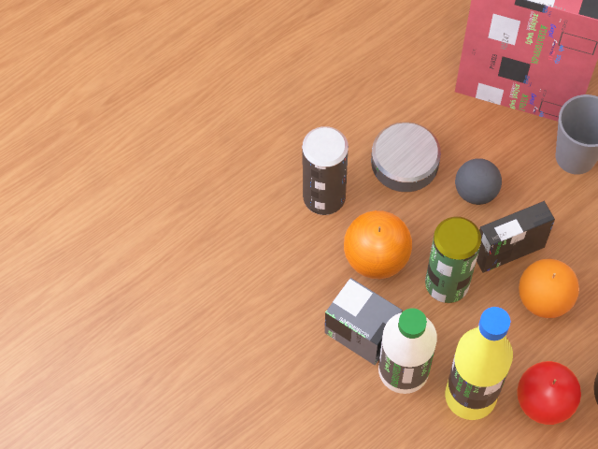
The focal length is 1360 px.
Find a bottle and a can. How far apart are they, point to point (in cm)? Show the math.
Bottle: pixel (406, 351), depth ≈ 147.7 cm
Can: pixel (324, 170), depth ≈ 157.2 cm
Difference in the image plane ≈ 21.7 cm
Depth difference = 157.2 − 147.7 = 9.5 cm
Total distance = √(difference in the image plane² + depth difference²) = √(21.7² + 9.5²) = 23.7 cm
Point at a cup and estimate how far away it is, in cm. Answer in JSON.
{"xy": [581, 129], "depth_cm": 170.1}
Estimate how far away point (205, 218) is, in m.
1.680
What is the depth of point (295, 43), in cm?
179.1
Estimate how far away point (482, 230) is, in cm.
158.2
